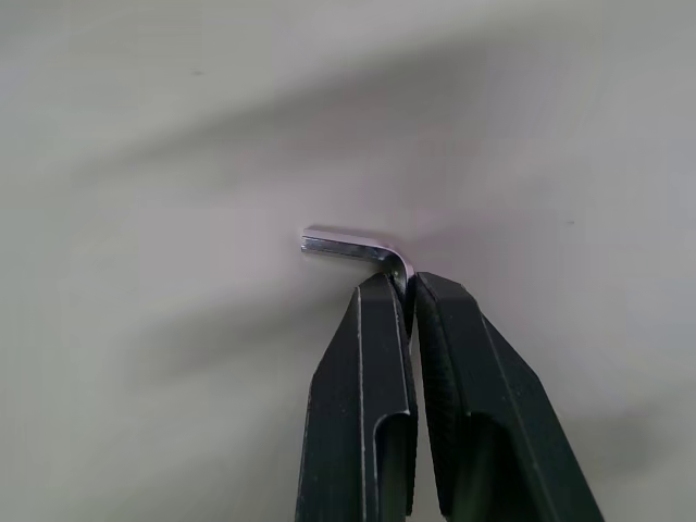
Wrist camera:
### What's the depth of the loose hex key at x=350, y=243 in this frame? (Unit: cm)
10.2 cm from the camera.

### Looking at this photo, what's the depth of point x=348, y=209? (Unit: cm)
10.5 cm.

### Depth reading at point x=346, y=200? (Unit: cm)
Around 10.6 cm.

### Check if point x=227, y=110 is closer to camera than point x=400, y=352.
No

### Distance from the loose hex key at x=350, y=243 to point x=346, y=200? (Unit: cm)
Somewhere around 1.1 cm.

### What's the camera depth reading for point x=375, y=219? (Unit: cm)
The camera is 10.5 cm from point x=375, y=219.

